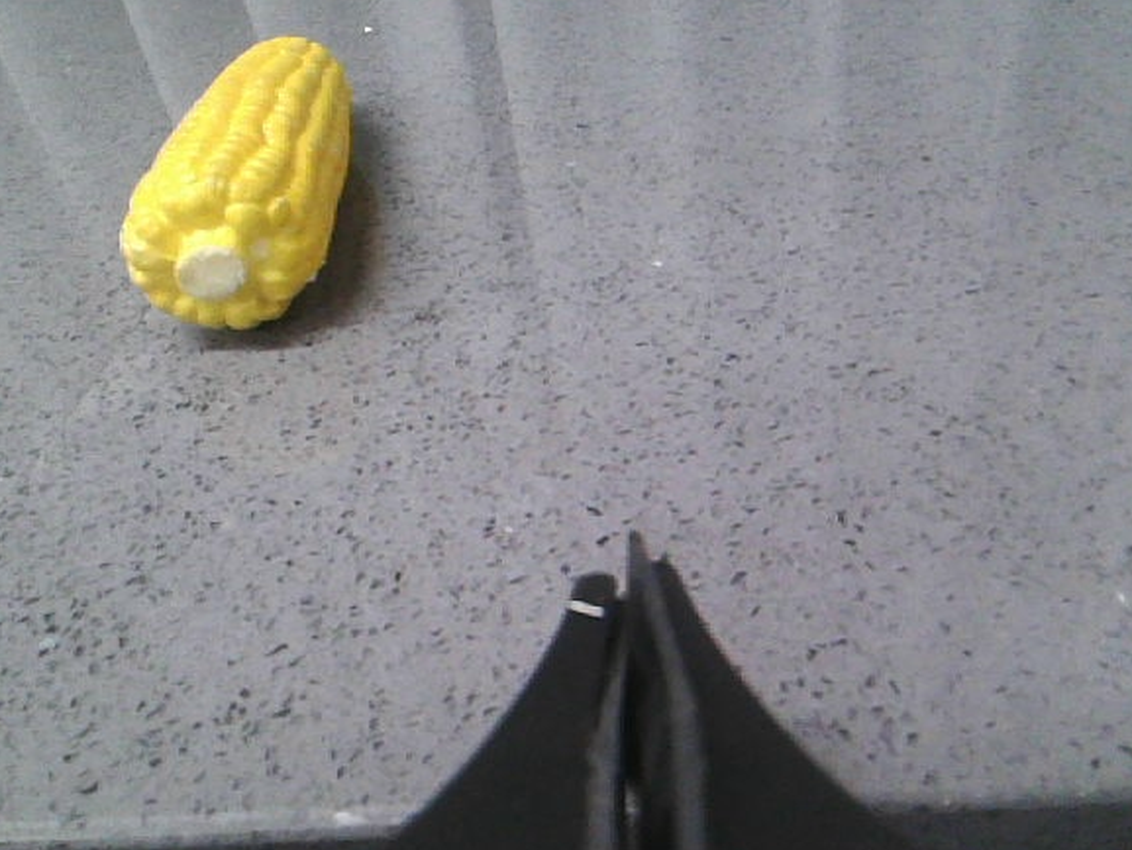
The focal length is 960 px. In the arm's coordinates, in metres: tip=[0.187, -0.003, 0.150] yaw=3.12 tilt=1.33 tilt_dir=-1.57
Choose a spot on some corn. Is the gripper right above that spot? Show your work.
Corn: at (230, 220)
Spot straight below the gripper: (674, 835)
Gap right in the picture ≈ -0.098 m
Gap up in the picture ≈ 0.141 m
Picture right, in the arm's axes = (cos(yaw), sin(yaw)) = (cos(3.12), sin(3.12)) = (-1.000, 0.022)
Picture up, in the arm's axes = (-sin(yaw), cos(yaw)) = (-0.022, -1.000)
Move = gap right × picture right + gap up × picture up = -0.098 × (-1.000, 0.022) + 0.141 × (-0.022, -1.000) = (0.095, -0.143) m
Goal = tip + move = (0.187, -0.003) + (0.095, -0.143) = (0.282, -0.146) m
Length of the move = √(0.095² + (-0.143)²) = 0.172 m
Lined up (within 0.02 m)? 0.172 ≥ 0.02, so no
